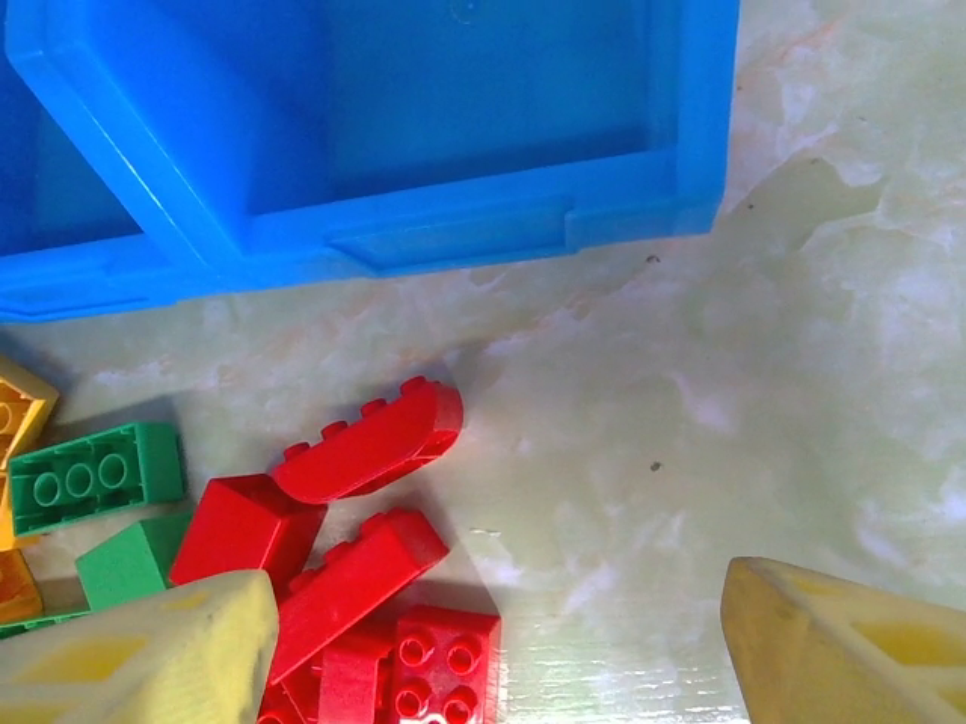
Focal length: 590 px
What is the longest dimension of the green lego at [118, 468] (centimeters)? I make the green lego at [118, 468] about 6.9 cm.
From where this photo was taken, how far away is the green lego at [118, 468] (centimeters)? Around 23.0 cm.
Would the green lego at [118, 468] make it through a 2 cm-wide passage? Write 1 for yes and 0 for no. 0
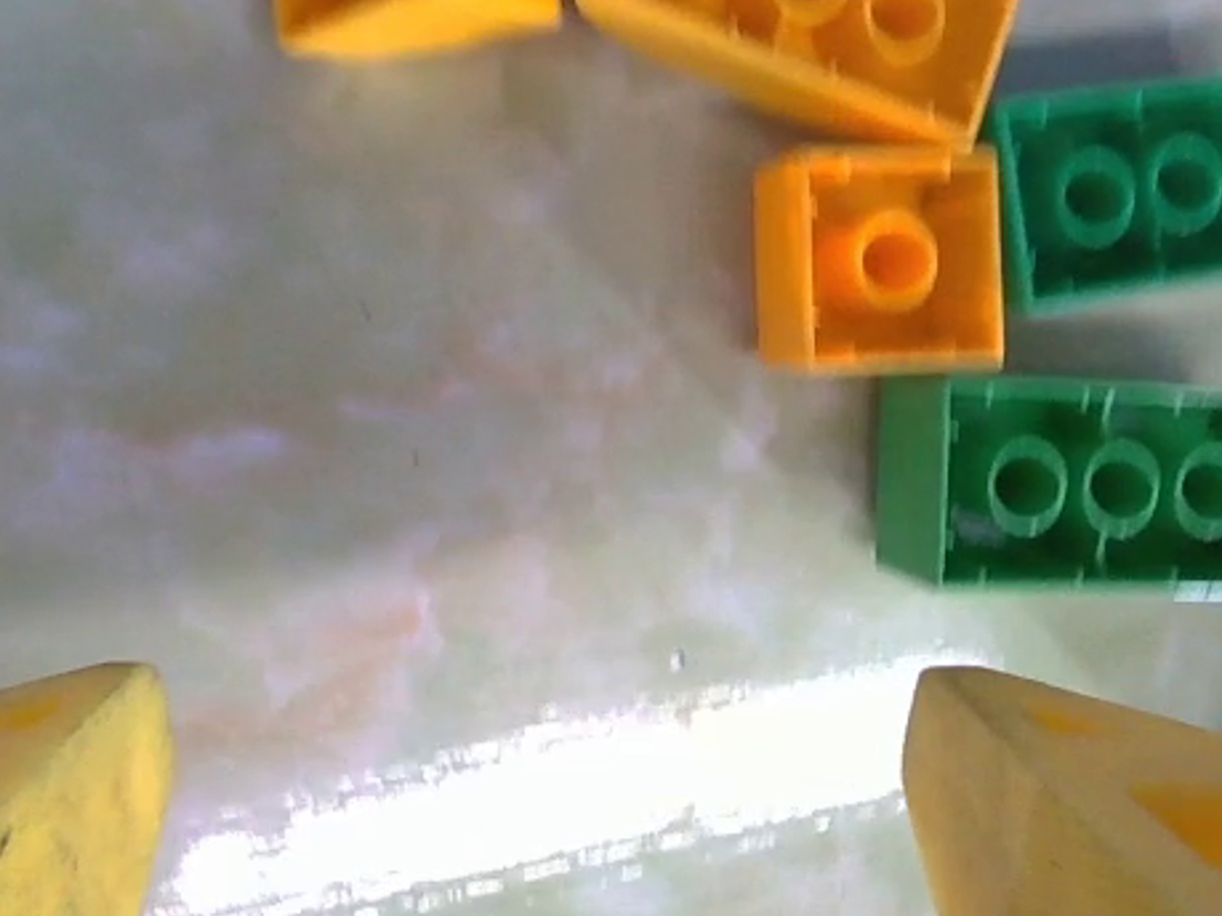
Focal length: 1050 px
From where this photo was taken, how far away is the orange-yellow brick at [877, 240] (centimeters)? Around 15.9 cm.
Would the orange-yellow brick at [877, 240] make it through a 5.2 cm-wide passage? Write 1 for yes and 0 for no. 1
